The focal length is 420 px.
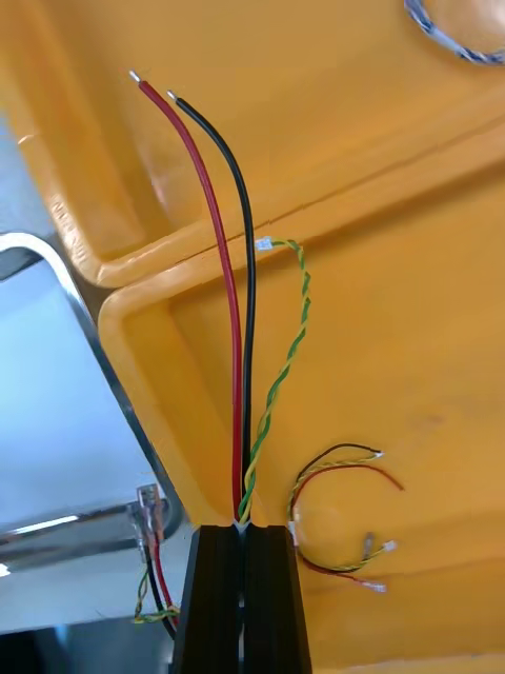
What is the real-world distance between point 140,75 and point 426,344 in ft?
0.834

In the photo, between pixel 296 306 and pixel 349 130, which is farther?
pixel 296 306

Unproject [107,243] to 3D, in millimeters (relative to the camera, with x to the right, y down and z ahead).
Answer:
(-80, -55, 245)

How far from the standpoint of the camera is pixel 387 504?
12.17 inches

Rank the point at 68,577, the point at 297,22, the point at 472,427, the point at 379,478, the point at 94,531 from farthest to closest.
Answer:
the point at 68,577 → the point at 94,531 → the point at 379,478 → the point at 472,427 → the point at 297,22

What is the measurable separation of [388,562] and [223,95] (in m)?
0.357

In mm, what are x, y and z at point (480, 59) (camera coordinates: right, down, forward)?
(129, -152, 225)

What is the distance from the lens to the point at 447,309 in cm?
26.4

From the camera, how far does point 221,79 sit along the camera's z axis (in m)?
0.254

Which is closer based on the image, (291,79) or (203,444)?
(291,79)

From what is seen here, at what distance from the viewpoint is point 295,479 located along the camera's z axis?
0.319 meters

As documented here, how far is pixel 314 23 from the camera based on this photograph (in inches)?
9.32

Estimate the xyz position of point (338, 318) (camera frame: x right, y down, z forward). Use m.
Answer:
(0.064, -0.012, 0.280)

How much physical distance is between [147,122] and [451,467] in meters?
0.314

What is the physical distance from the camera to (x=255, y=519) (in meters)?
0.322

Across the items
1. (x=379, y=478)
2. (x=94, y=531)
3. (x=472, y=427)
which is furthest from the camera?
(x=94, y=531)

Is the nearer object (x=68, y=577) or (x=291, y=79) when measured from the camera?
(x=291, y=79)

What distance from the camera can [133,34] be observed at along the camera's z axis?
257 millimetres

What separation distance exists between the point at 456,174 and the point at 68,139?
215mm

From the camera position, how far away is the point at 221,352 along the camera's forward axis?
0.304 m

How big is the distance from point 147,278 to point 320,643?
294 millimetres

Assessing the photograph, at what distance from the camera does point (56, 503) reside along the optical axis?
1.235 ft

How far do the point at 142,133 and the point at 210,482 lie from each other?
0.236 m
